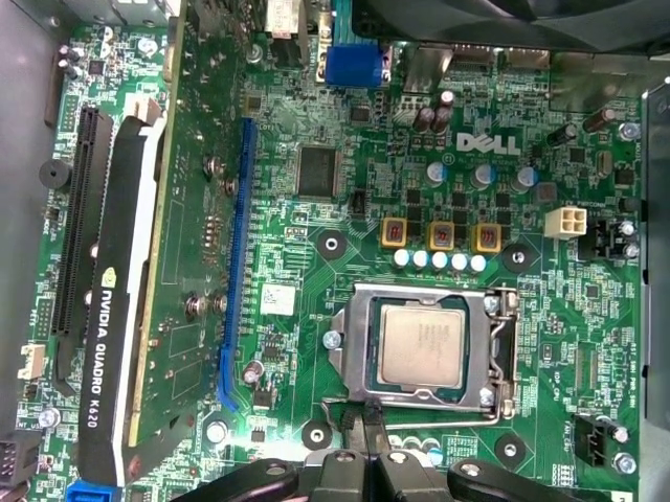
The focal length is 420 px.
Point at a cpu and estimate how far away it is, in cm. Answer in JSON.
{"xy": [421, 346], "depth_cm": 15.8}
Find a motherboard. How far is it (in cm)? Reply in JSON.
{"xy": [315, 241], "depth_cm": 16.8}
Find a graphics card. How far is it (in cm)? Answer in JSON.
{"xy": [116, 315], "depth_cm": 9.5}
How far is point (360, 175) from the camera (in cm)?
17.0
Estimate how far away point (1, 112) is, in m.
0.156
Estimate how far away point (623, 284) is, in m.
0.165
